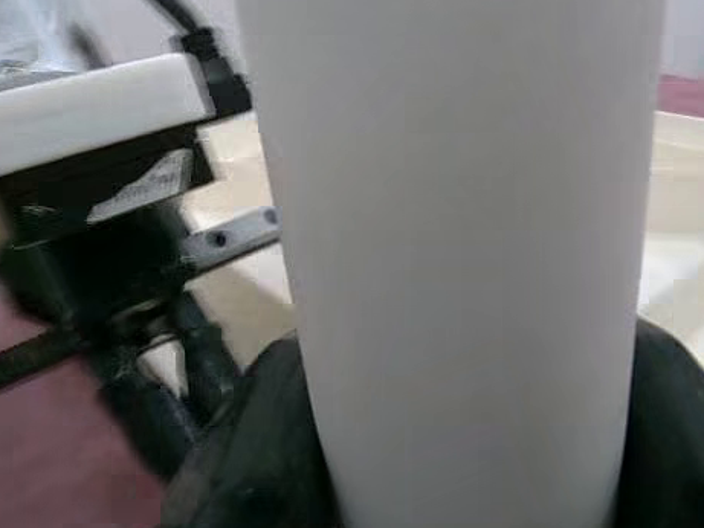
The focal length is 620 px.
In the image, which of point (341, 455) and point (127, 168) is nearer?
point (341, 455)

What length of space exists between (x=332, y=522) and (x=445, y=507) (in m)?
0.015

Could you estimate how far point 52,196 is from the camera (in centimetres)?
13.5

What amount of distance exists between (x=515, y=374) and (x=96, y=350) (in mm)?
144

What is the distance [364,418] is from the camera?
0.200ft

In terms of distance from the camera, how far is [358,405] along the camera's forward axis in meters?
0.061

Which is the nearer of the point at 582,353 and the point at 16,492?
the point at 582,353

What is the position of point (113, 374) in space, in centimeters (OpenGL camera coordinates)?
(-6.3, -3.0, -16.9)

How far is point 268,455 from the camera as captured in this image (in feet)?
0.205

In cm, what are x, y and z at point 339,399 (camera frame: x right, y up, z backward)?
(-0.1, -1.4, -6.2)

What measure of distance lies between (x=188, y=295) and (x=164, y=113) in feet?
0.194

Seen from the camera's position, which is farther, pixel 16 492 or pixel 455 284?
pixel 16 492

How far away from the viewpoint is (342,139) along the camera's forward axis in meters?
0.057

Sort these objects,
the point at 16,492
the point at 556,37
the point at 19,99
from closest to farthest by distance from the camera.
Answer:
the point at 556,37
the point at 19,99
the point at 16,492

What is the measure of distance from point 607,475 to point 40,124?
0.118 m

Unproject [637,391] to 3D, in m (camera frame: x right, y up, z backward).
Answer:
(0.032, -0.014, -0.065)

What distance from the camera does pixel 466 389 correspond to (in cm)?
5.6

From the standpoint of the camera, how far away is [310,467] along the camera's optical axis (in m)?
0.065

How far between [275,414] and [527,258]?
1.25 inches

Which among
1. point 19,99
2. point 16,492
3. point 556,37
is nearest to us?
point 556,37

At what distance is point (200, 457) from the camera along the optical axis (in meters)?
0.065

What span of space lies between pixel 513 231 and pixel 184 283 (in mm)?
133

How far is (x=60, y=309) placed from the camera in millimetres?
159
